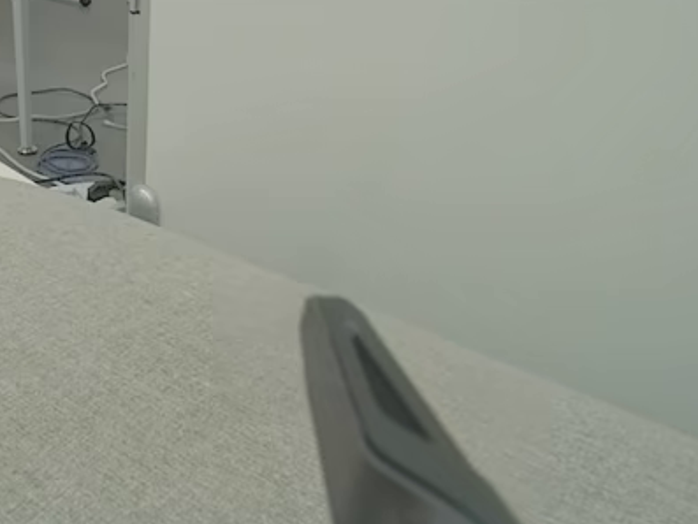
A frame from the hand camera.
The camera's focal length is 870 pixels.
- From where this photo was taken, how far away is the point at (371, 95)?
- 702 millimetres, roughly.
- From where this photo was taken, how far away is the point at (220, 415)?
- 379 millimetres, roughly.
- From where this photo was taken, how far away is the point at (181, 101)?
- 807 millimetres, roughly.
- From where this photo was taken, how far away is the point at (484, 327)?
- 725 millimetres, roughly.
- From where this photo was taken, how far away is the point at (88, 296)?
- 451 millimetres, roughly.
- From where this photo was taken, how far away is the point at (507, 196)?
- 675 millimetres, roughly.
